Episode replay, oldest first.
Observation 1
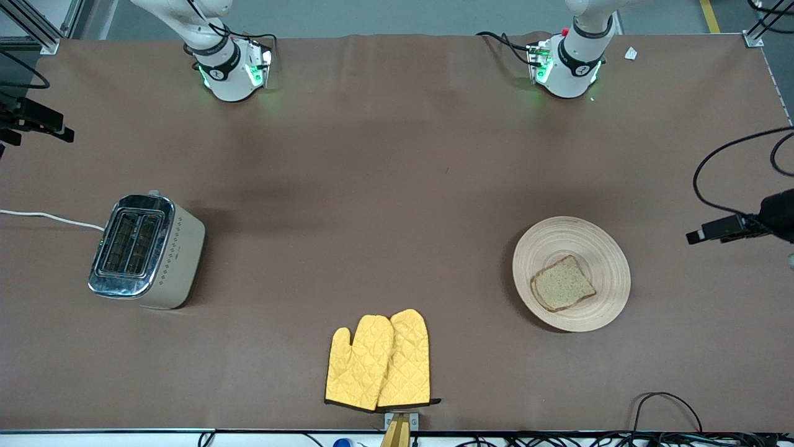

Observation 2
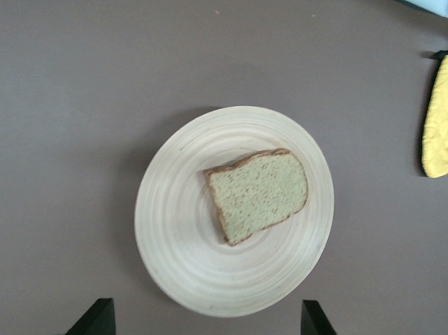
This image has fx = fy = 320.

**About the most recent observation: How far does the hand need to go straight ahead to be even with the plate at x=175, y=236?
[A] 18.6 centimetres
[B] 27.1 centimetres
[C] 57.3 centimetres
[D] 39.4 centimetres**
[B] 27.1 centimetres

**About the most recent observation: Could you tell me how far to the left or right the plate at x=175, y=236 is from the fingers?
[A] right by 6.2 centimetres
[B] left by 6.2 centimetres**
[B] left by 6.2 centimetres

